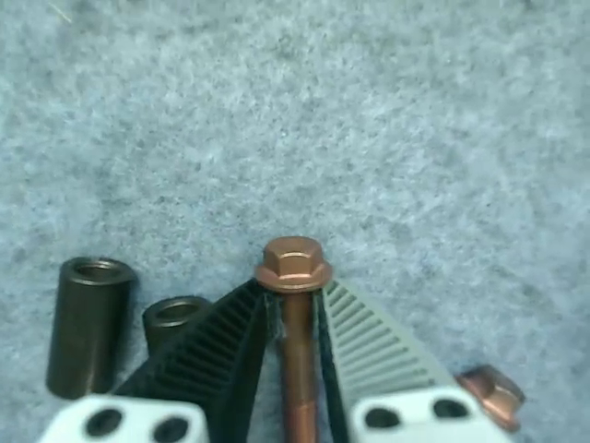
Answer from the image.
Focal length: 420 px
The extra depth of point (519,329) over point (215,405) is 4.0cm.
The z-distance from the camera to the bolt at pixel (292,263) is 10.7cm.
Seen from the camera, point (338,217) lies at a depth of 11.1cm.
